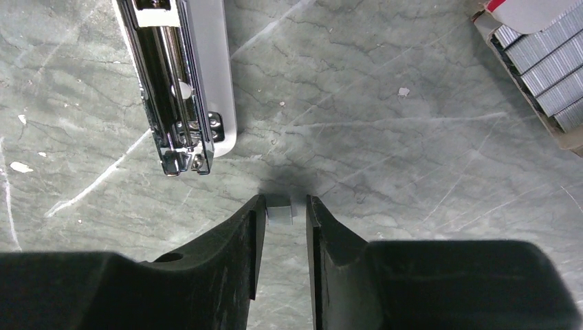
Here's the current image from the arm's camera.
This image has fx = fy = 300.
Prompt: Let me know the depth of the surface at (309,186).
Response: About 14.7 centimetres

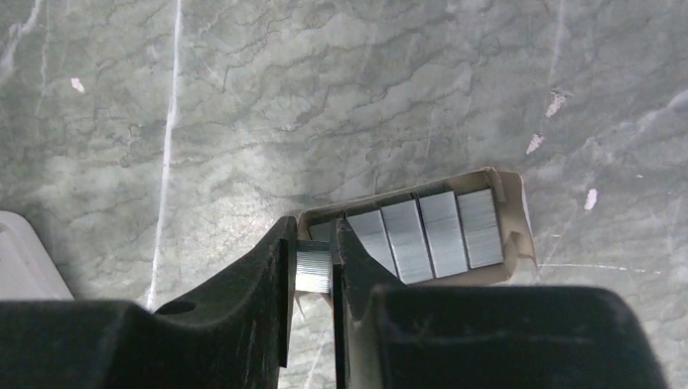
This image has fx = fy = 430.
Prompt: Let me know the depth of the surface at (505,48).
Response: About 14.0 centimetres

